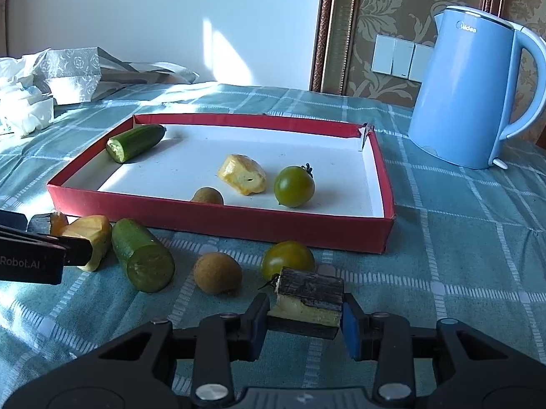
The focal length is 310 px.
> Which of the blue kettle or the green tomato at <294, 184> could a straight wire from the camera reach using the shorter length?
the green tomato
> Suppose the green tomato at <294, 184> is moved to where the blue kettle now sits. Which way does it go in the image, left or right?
right
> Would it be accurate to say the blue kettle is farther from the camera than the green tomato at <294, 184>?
yes
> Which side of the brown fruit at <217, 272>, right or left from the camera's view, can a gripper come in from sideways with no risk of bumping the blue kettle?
left
